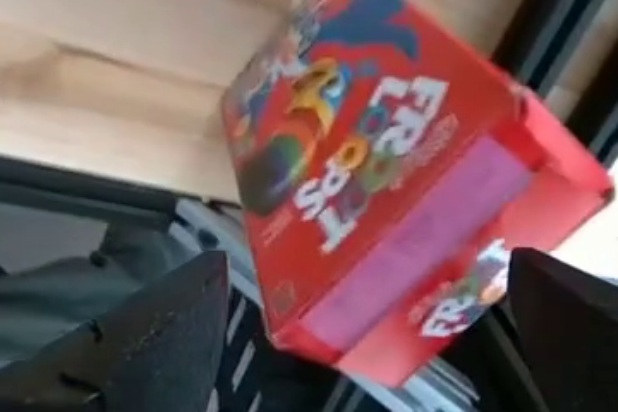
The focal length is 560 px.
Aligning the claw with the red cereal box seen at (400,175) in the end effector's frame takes 4 mm to the right and 20 mm up.
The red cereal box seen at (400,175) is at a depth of 102 mm.
